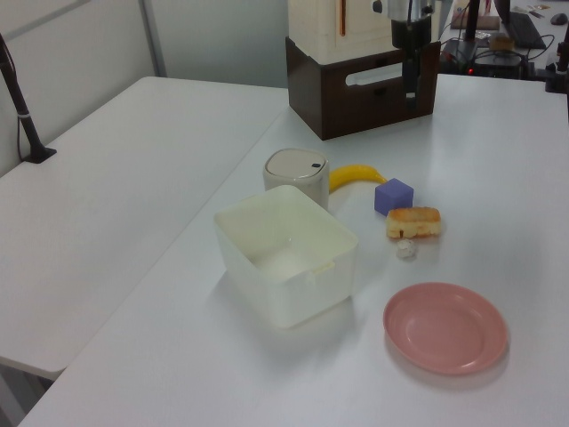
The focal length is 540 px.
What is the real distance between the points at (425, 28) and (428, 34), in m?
0.015
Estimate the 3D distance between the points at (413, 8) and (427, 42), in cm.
7.7
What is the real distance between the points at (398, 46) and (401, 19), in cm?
5.6
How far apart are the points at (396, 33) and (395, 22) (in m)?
0.024
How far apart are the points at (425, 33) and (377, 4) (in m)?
0.113
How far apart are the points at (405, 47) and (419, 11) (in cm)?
7.2
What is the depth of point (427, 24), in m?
1.019
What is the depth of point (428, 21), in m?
1.019
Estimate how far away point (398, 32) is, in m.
1.031
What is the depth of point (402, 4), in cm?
99.0
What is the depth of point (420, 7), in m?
0.989
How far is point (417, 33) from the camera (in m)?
1.020
